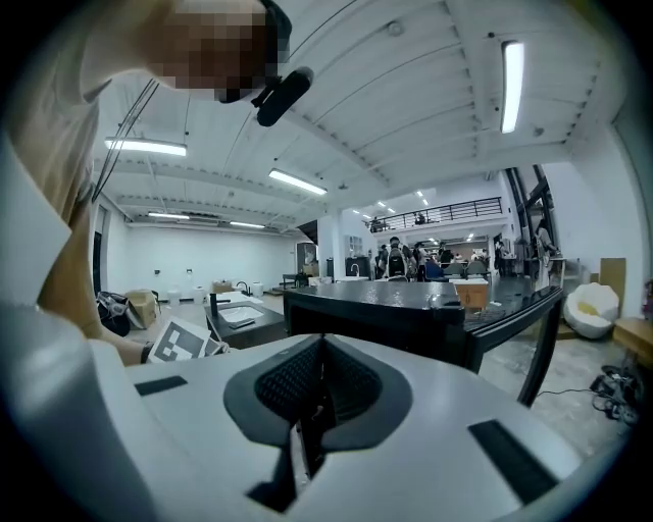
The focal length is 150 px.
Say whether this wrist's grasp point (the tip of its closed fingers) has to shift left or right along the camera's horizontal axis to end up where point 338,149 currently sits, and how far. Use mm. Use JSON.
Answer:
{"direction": "right", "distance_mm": 189}

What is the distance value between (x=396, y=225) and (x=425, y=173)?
2184 millimetres

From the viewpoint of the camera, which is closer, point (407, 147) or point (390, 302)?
point (390, 302)

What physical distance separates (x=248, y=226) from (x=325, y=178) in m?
3.44

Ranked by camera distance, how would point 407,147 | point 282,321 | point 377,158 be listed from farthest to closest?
point 377,158
point 407,147
point 282,321

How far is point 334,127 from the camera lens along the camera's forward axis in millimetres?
1682

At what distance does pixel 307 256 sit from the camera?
492.1 cm

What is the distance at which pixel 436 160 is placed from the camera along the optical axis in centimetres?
215.5

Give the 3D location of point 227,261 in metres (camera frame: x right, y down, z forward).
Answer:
(-3.390, 0.177, 4.785)

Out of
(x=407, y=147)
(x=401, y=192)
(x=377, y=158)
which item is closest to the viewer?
(x=407, y=147)

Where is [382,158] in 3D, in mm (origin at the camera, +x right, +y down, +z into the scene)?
(975, -1685, 2298)

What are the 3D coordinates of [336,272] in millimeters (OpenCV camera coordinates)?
(282, 426, 3980)

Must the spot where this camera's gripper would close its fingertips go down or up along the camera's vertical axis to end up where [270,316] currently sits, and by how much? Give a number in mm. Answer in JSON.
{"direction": "down", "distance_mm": 402}

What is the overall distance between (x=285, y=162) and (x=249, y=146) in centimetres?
66.5

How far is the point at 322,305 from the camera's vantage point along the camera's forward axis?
0.30m

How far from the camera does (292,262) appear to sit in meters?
5.73

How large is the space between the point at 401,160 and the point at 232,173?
314.2 centimetres

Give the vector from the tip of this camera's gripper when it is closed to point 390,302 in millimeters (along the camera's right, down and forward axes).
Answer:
(109, 19, 120)

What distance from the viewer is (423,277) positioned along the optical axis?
3.28 metres

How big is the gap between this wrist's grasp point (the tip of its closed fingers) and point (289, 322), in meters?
0.31

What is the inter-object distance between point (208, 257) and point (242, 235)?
1395 millimetres

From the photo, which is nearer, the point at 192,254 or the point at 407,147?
the point at 407,147

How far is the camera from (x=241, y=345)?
753mm

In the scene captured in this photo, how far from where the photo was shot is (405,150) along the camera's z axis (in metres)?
2.03

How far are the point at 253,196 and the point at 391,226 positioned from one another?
4116 mm

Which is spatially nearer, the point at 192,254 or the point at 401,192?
the point at 401,192

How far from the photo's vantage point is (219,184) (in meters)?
2.48
